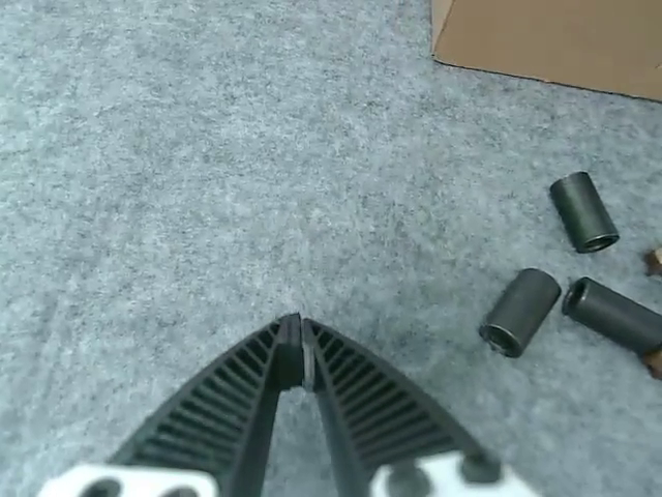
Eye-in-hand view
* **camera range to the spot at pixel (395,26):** 0.274 m
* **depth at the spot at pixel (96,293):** 0.179 m
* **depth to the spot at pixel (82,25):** 0.242 m
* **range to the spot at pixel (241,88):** 0.236 m
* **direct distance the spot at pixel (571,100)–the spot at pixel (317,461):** 0.233 m
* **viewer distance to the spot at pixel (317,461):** 0.162 m
